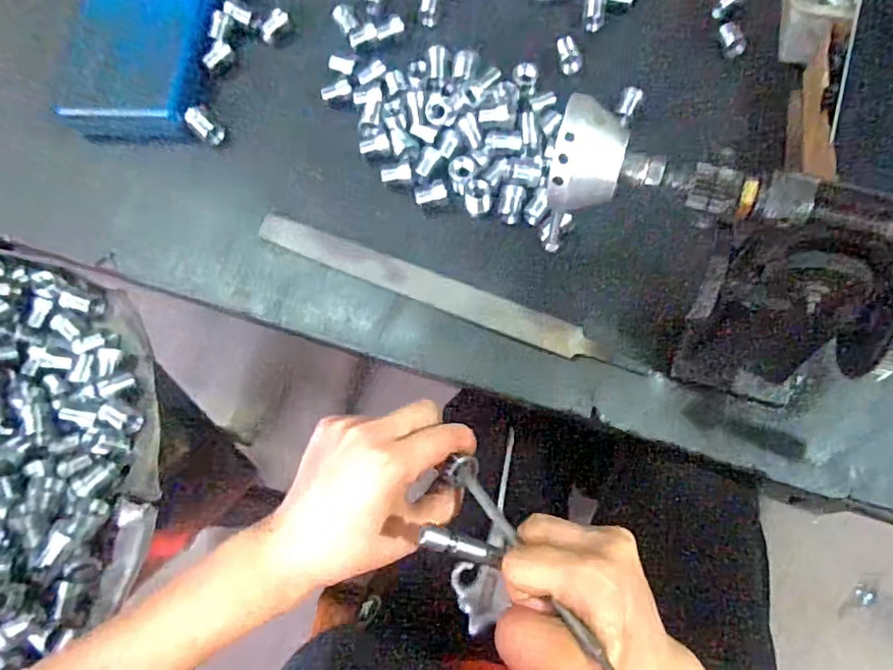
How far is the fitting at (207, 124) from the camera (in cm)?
45.8
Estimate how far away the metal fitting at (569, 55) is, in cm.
49.5
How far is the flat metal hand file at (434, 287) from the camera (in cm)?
43.0
